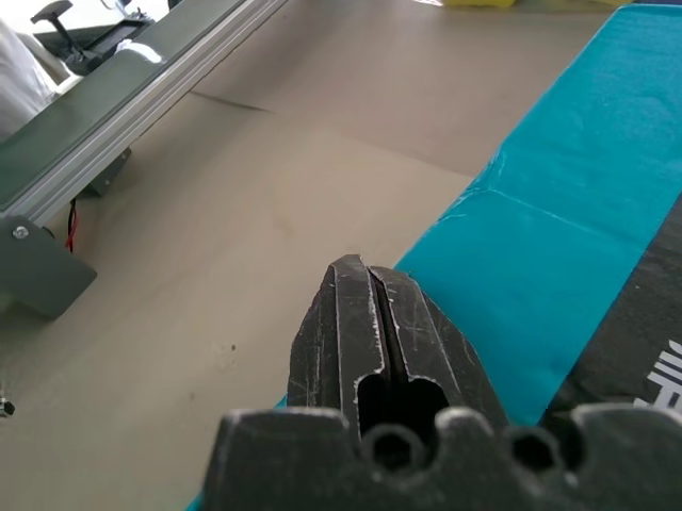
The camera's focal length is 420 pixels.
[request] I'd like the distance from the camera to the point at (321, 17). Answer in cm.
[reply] Approximately 45.5 cm.
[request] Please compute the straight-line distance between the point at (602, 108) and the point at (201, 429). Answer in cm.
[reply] It's about 21.1 cm.
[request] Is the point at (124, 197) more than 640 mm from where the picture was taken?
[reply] no
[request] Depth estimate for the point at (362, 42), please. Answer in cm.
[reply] Maybe 40.1 cm.
